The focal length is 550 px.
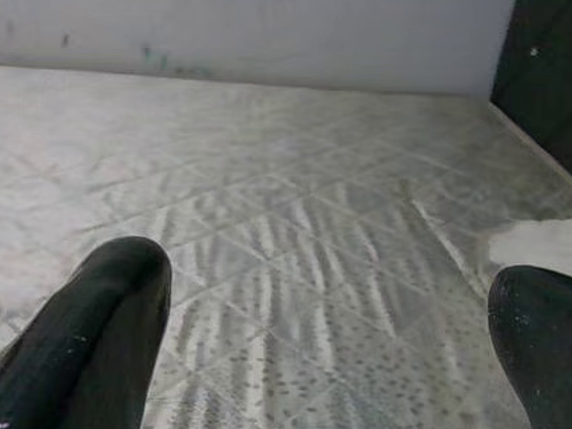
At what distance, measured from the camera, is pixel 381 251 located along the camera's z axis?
729 millimetres

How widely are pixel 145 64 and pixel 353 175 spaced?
2.120 feet

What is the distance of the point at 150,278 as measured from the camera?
9.2 centimetres

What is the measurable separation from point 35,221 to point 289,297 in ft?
1.19

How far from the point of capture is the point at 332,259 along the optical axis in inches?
27.74

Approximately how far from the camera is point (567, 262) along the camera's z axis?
0.53 m

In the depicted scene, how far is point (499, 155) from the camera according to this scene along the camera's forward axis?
1037mm

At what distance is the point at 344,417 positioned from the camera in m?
0.49

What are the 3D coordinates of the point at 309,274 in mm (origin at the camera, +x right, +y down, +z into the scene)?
(30, 76, 675)

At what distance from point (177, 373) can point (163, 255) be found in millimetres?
447

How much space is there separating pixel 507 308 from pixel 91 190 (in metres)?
0.79

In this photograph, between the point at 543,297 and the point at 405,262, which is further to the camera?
the point at 405,262

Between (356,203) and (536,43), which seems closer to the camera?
(356,203)

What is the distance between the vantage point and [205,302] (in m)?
0.61

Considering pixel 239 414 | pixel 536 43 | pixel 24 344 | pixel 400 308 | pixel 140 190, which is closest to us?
pixel 24 344

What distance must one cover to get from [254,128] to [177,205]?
322mm

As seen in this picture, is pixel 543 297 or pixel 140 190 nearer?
pixel 543 297

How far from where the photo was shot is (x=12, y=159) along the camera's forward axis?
0.88 m

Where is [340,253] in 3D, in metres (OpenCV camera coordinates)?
(0.072, 0.052, 0.718)

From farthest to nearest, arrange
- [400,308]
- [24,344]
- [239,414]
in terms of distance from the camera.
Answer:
[400,308] → [239,414] → [24,344]

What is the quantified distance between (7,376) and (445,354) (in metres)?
0.56

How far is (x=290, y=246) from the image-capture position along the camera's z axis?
2.377 ft

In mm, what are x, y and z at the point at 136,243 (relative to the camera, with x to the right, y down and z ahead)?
(-27, 5, 99)
